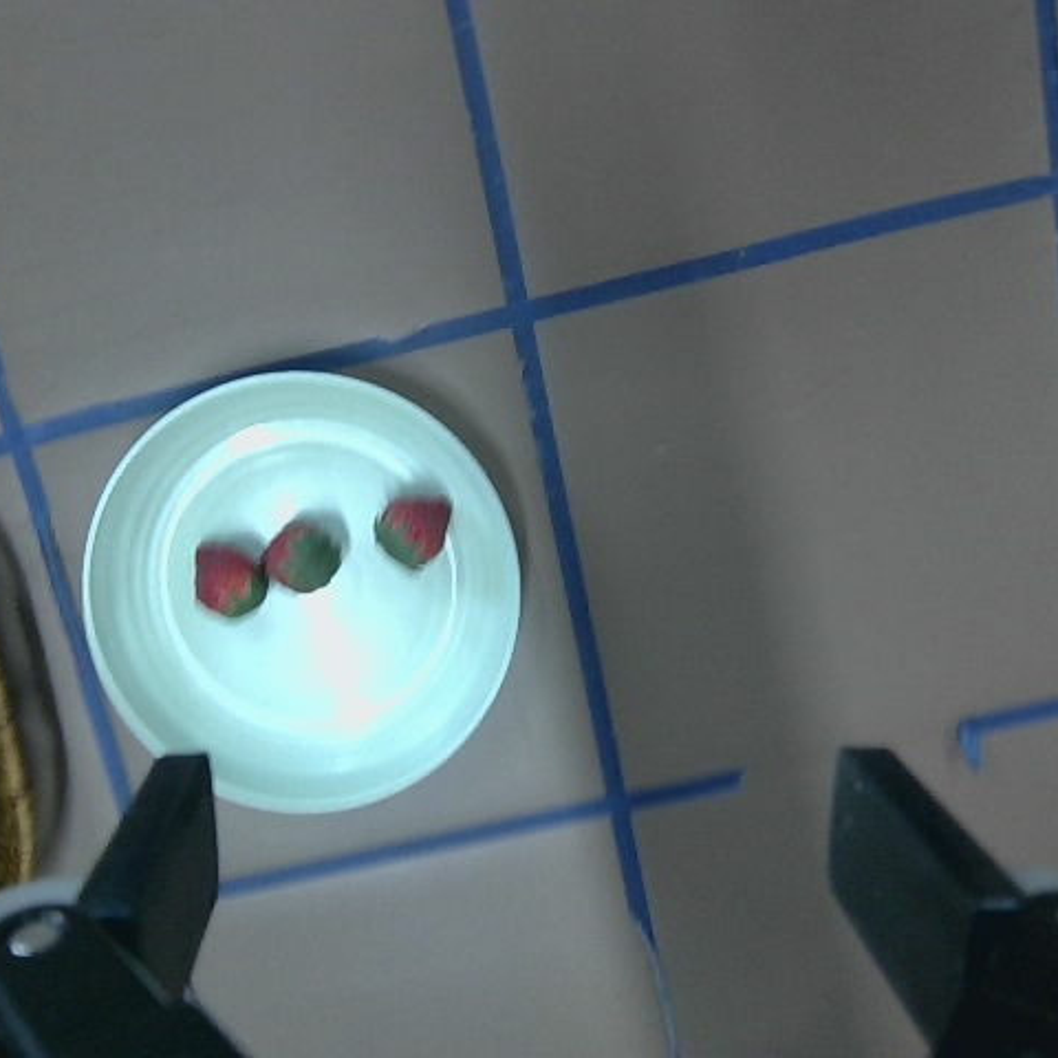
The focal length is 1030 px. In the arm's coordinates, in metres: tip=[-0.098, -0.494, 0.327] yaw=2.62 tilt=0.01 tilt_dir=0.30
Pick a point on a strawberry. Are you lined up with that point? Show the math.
Strawberry: at (413, 523)
Where the gripper would land: (494, 459)
Offset right in the picture ≈ -0.036 m
Offset up in the picture ≈ -0.023 m
Picture right, in the arm's axes = (cos(yaw), sin(yaw)) = (cos(2.62), sin(2.62)) = (-0.867, 0.498)
Picture up, in the arm's axes = (-sin(yaw), cos(yaw)) = (-0.498, -0.867)
Move = offset right * picture right + offset up * picture up = -0.036 * (-0.867, 0.498) + (-0.023) * (-0.498, -0.867) = (0.043, 0.002) m
Goal = tip + move = (-0.098, -0.494) + (0.043, 0.002) = (-0.055, -0.492) m
Distance to move = sqrt(0.043^2 + 0.002^2) = 0.043 m
Lined up (within 0.02 m)? 0.043 >= 0.02, so no
